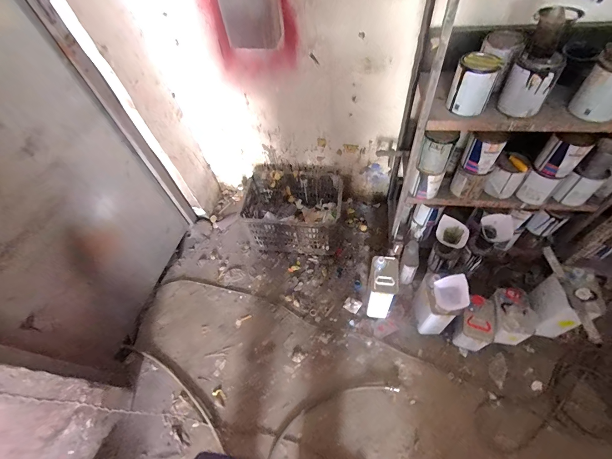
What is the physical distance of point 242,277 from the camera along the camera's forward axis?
1.527 m

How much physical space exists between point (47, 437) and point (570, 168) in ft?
6.013

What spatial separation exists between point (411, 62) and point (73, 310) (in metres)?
1.485

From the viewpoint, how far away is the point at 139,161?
4.182ft

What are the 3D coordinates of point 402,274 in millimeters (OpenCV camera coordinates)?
(454, 214, 1378)

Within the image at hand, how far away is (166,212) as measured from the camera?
153.4 centimetres

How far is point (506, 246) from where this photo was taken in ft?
4.359

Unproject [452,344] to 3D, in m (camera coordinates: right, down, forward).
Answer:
(0.640, 0.503, 1.279)

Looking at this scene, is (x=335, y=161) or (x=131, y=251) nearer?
(x=131, y=251)

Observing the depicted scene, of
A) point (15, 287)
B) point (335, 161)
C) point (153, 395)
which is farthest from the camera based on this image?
point (335, 161)

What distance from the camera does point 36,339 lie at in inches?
37.64

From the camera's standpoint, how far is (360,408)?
3.766ft

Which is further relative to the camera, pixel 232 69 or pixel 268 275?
pixel 268 275

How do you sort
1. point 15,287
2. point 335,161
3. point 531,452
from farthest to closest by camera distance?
1. point 335,161
2. point 531,452
3. point 15,287

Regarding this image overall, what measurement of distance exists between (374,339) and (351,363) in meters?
0.146

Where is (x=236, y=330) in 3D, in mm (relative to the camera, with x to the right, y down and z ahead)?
(-326, 471, 1365)

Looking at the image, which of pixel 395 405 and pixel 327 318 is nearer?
pixel 395 405

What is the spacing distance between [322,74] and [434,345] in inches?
48.83

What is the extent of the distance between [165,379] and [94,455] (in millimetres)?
319

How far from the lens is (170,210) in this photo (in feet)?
5.122

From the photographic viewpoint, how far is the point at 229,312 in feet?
4.685

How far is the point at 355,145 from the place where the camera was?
1421 millimetres

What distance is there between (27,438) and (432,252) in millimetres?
1531
